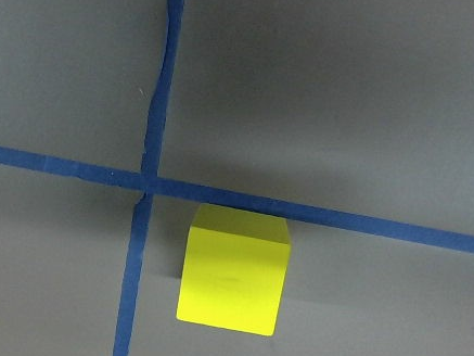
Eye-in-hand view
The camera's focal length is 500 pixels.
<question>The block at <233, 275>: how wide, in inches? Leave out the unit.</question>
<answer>1.9</answer>
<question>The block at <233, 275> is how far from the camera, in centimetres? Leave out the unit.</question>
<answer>23.8</answer>
